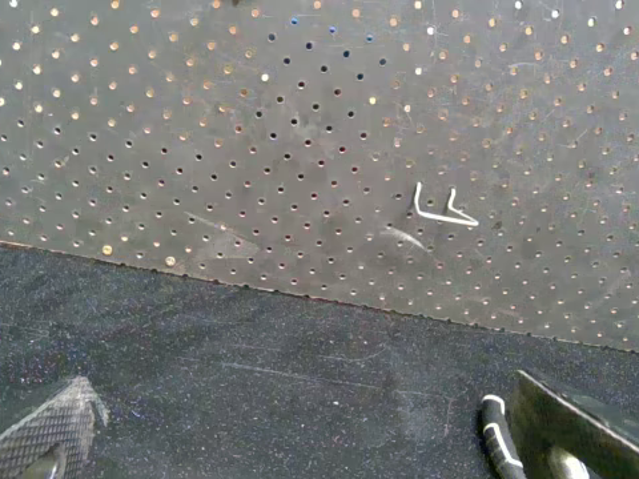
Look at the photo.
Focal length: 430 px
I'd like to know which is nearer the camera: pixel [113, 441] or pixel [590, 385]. pixel [113, 441]
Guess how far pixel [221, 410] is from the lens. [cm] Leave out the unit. 25.8
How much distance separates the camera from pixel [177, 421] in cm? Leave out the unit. 24.5
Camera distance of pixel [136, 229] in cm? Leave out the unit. 33.8
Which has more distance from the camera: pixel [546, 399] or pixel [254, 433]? pixel [254, 433]
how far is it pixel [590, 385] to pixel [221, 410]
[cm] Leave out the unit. 29.9
